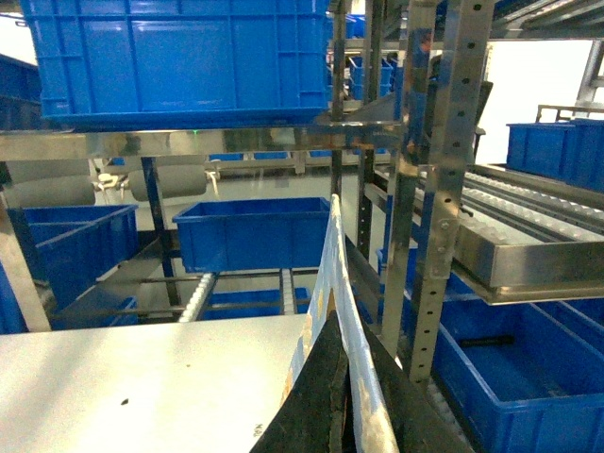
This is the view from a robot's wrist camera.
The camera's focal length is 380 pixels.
**Compute the norm of the vector from the spot at 558,31 to the perforated steel post seen at 438,189. Reply in plain English.**
About 99.3 centimeters, straight-line.

**Which is nearer to us in this shot, the perforated steel post seen at 438,189 or the spot at 87,81? Reply in plain English.**
The spot at 87,81 is the nearer one.

**the spot at 176,370 or the spot at 148,171 nearer to camera
Reply in plain English.**
Going with the spot at 176,370.

**Checking: how far is the spot at 556,165 from my camera right now? Reply in plain English.**
About 114.5 centimeters.

**Which one is farther, camera-wise: the spot at 51,339 or the spot at 97,65? Reply in plain English.**
The spot at 51,339 sits farther back.

**How far from the camera would you say the spot at 558,31 is? Reply in plain English.**
I'd say 121.9 centimeters.

**Estimate the real-world distance between the spot at 176,370 and the spot at 51,339. Reply in plain English.**
That's roughly 25.2 centimeters.

